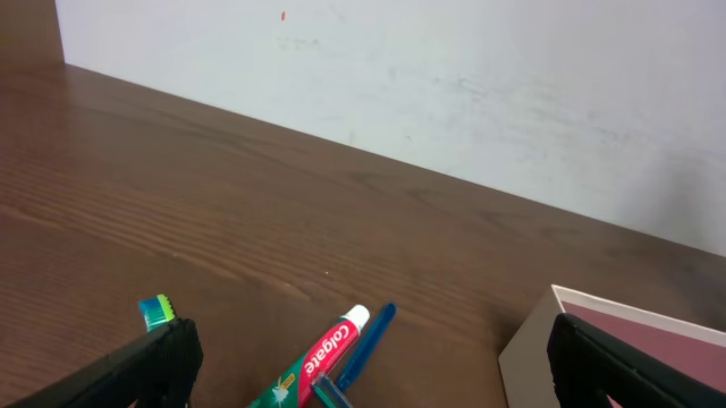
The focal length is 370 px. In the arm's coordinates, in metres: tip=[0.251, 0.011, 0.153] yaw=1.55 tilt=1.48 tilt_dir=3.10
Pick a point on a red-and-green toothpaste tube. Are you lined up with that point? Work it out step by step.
Red-and-green toothpaste tube: at (288, 385)
Where the gripper would land, going straight down: below the picture
Offset right in the picture ≈ -0.008 m
Offset up in the picture ≈ 0.077 m
Picture right, in the arm's axes = (cos(yaw), sin(yaw)) = (cos(1.55), sin(1.55)) = (0.021, 1.000)
Picture up, in the arm's axes = (-sin(yaw), cos(yaw)) = (-1.000, 0.021)
Move = offset right × picture right + offset up × picture up = -0.008 × (0.021, 1.000) + 0.077 × (-1.000, 0.021) = (-0.077, -0.006) m
Goal = tip + move = (0.251, 0.011) + (-0.077, -0.006) = (0.174, 0.005) m
Length of the move = √((-0.077)² + (-0.006)²) = 0.077 m
Lined up (within 0.02 m)? 0.077 ≥ 0.02, so no
